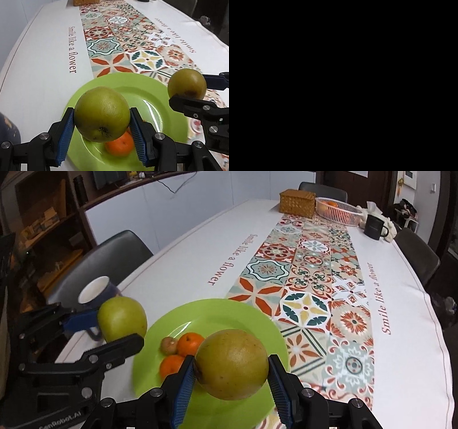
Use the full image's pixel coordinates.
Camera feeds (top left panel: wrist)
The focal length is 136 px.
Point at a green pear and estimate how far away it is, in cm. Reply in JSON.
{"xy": [102, 113], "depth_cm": 9.5}
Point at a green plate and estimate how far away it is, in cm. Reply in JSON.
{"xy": [121, 168], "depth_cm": 16.4}
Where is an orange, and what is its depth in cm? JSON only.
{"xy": [119, 143], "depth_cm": 16.9}
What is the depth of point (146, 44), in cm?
39.9
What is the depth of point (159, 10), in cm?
64.1
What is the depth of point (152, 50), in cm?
37.6
